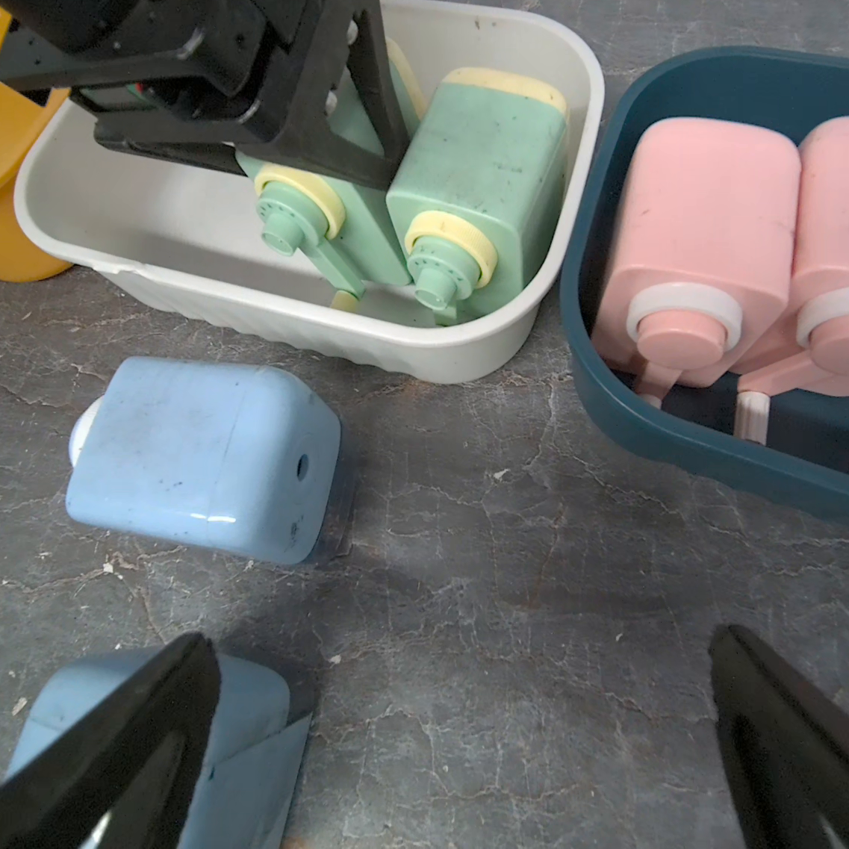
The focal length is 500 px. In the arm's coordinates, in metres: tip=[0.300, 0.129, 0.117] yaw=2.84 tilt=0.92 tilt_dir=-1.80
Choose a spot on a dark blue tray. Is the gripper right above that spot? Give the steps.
Dark blue tray: pixel (704, 85)
Going straight down, the gripper lands at: (486, 660)
Offset right in the image ≈ 0.100 m
Offset up in the image ≈ 0.209 m
Image right, in the arm's axes = (cos(yaw), sin(yaw)) = (cos(2.84), sin(2.84)) = (-0.955, 0.297)
Image up, in the arm's axes = (-sin(yaw), cos(yaw)) = (-0.297, -0.955)
Move = offset right * image right + offset up * image up = 0.100 * (-0.955, 0.297) + 0.209 * (-0.297, -0.955) = (-0.158, -0.170) m
New position = tip + move = (0.300, 0.129) + (-0.158, -0.170) = (0.142, -0.041) m
Distance to move = sqrt((-0.158)^2 + (-0.170)^2) = 0.232 m
Lined up (within 0.02 m)? 0.232 >= 0.02, so no
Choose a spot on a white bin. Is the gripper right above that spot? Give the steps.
White bin: pixel (151, 222)
Going straight down, the gripper lands at: (486, 660)
Offset right in the image ≈ -0.190 m
Offset up in the image ≈ 0.208 m
Image right, in the arm's axes = (cos(yaw), sin(yaw)) = (cos(2.84), sin(2.84)) = (-0.955, 0.297)
Image up, in the arm's axes = (-sin(yaw), cos(yaw)) = (-0.297, -0.955)
Move = offset right * image right + offset up * image up = -0.190 * (-0.955, 0.297) + 0.208 * (-0.297, -0.955) = (0.120, -0.255) m
New position = tip + move = (0.300, 0.129) + (0.120, -0.255) = (0.420, -0.126) m
Distance to move = sqrt(0.120^2 + (-0.255)^2) = 0.282 m
Lined up (within 0.02 m)? 0.282 >= 0.02, so no
